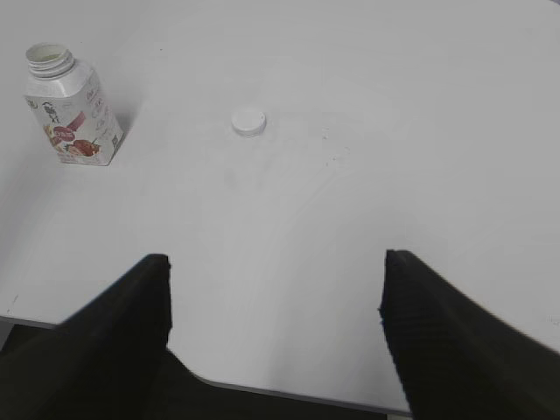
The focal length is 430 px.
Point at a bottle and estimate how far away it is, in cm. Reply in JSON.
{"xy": [70, 108], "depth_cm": 40.3}
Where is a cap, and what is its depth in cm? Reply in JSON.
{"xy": [248, 122], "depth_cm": 48.9}
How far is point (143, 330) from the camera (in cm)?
9.9
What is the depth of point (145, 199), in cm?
43.2
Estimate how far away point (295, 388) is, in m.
0.320
